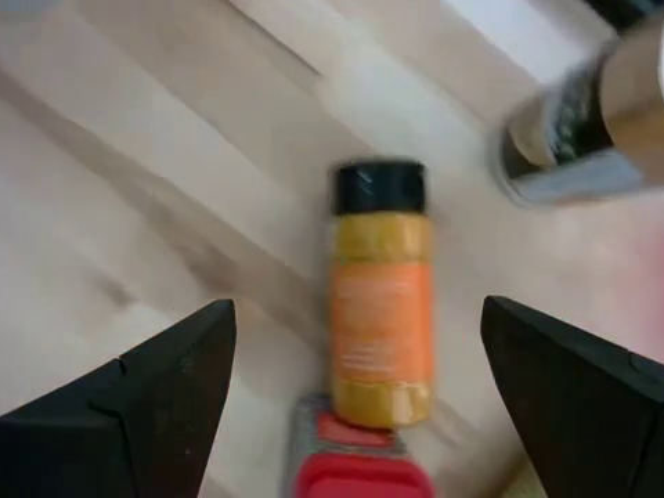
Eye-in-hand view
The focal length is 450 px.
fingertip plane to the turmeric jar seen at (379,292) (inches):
2.8
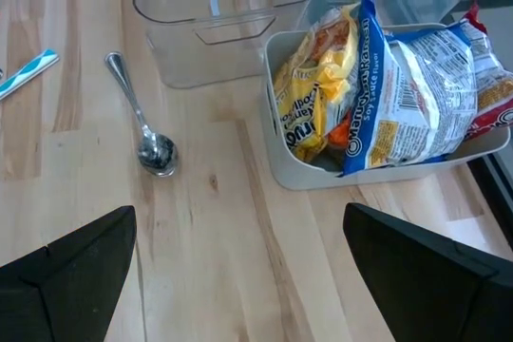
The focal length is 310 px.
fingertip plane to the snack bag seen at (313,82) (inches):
6.3
